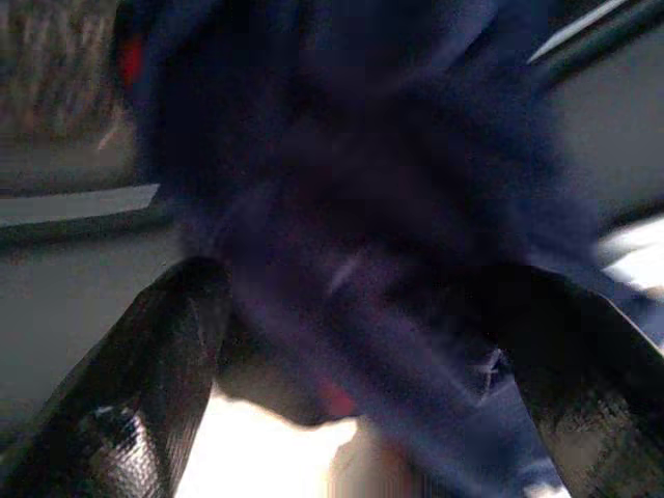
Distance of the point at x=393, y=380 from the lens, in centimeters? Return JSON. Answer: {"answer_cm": 10.5}
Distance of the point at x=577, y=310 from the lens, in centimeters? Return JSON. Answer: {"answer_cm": 7.1}
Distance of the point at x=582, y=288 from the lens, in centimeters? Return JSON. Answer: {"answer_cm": 7.8}
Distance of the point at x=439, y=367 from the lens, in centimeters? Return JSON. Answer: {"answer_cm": 9.8}
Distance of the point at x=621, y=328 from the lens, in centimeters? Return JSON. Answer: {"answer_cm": 6.7}
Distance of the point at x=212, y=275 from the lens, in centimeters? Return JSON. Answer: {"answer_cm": 8.9}
